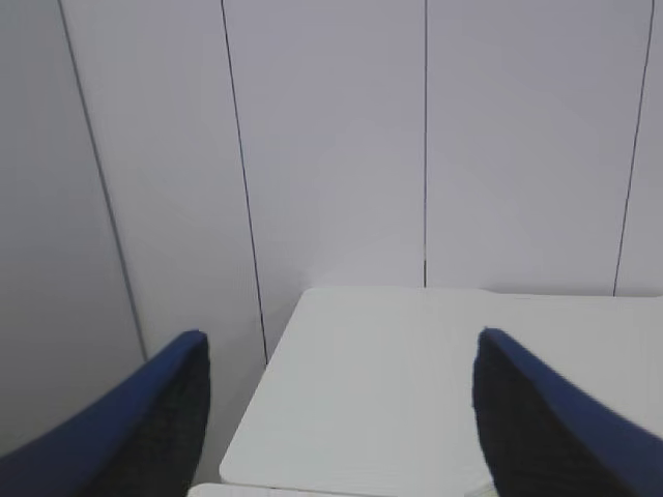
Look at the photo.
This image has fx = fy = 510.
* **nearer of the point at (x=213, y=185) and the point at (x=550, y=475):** The point at (x=550, y=475)
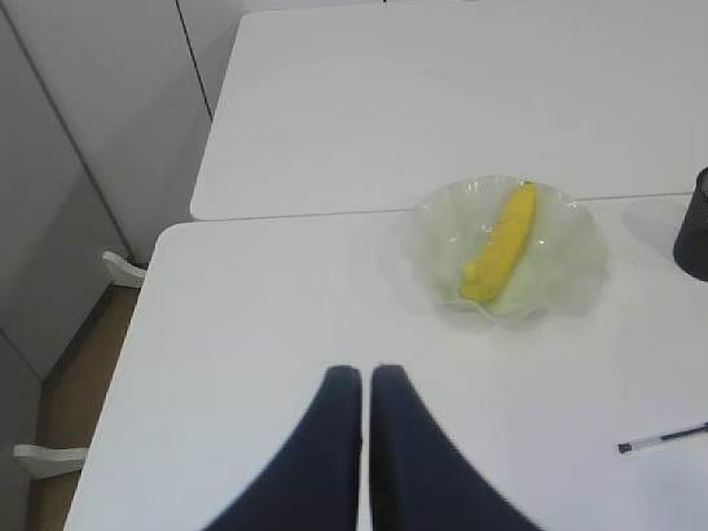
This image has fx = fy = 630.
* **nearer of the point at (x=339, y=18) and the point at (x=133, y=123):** The point at (x=339, y=18)
